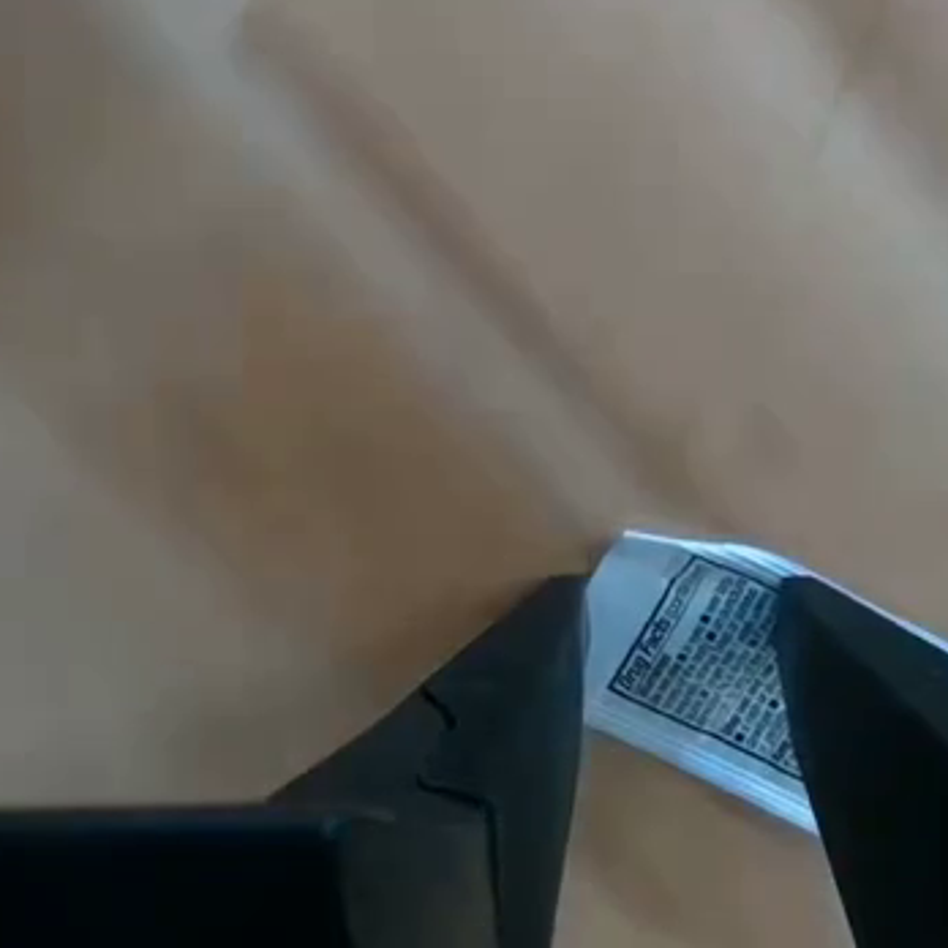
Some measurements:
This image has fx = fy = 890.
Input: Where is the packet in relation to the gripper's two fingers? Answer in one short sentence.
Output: The packet is between the two dark gripper fingers.
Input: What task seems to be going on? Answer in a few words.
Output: Picking up or moving a small packet
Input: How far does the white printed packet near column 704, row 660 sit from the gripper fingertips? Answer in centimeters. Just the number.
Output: 0.7
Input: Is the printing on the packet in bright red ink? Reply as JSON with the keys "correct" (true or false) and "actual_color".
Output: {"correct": false, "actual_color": "black"}
